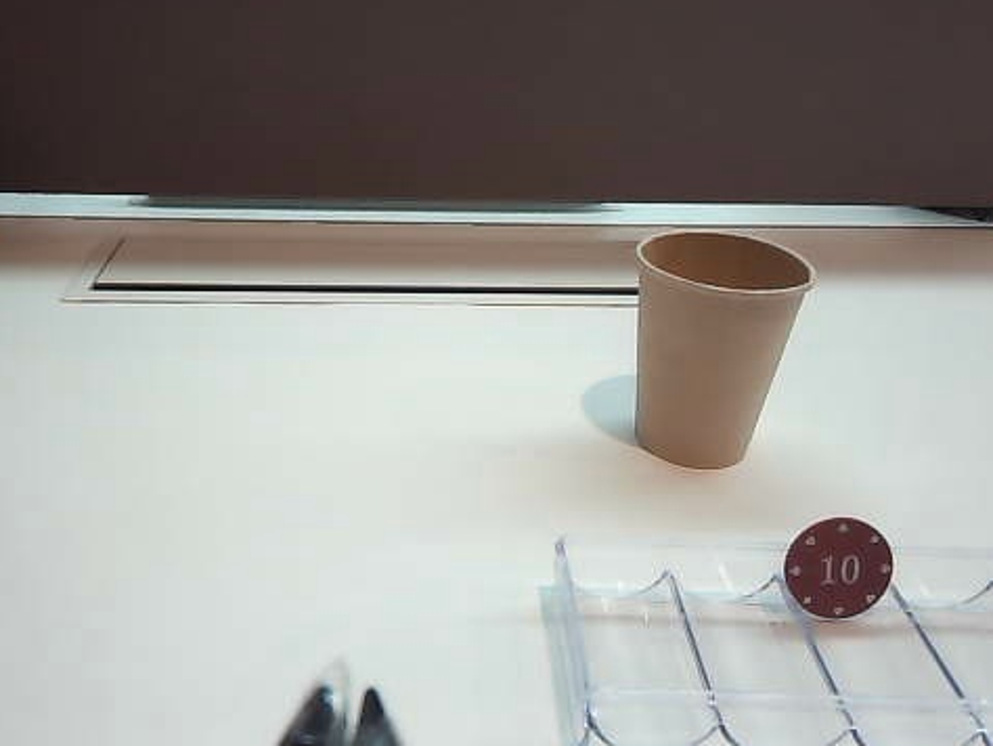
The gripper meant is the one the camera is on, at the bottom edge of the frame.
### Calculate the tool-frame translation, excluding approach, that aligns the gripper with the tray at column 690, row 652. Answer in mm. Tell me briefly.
Move the gripper 95 millimeters right and 171 millimeters down.

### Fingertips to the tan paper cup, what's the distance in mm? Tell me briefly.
Estimated at 330 millimeters.

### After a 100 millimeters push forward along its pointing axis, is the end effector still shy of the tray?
yes

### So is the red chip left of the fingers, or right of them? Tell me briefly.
The answer is right.

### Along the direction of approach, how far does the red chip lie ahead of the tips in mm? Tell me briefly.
199 millimeters along the approach axis.

